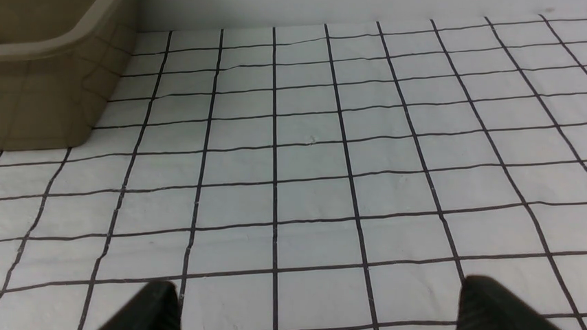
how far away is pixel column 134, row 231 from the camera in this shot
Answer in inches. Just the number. 14.5
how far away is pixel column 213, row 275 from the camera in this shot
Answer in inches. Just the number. 13.2
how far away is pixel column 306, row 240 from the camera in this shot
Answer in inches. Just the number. 13.9
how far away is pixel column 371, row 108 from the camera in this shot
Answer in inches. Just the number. 18.2
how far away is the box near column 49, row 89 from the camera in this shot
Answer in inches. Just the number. 15.7
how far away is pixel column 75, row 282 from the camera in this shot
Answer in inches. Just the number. 13.3
